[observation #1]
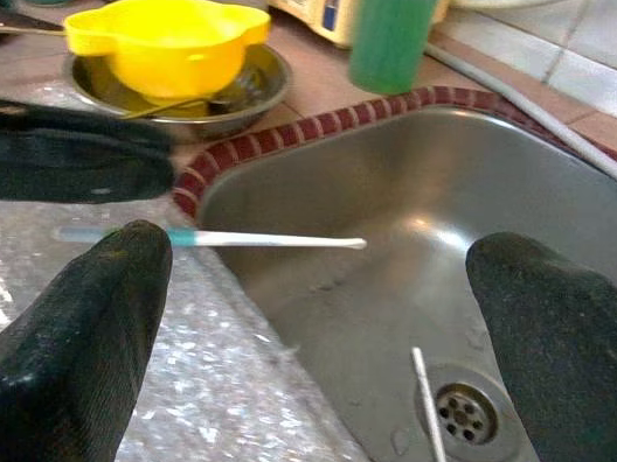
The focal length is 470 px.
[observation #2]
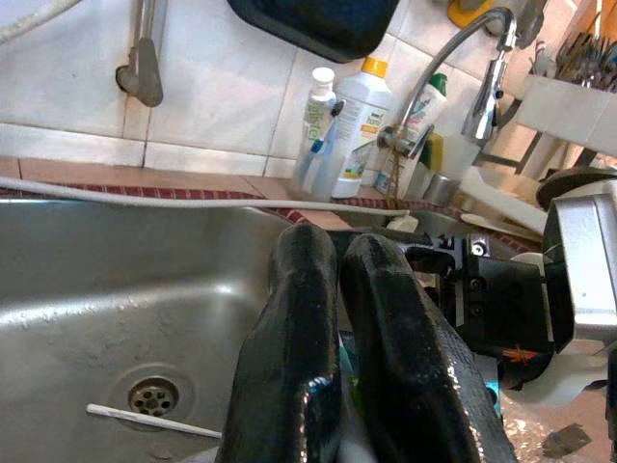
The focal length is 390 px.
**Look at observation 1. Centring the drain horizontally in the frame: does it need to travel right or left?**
left

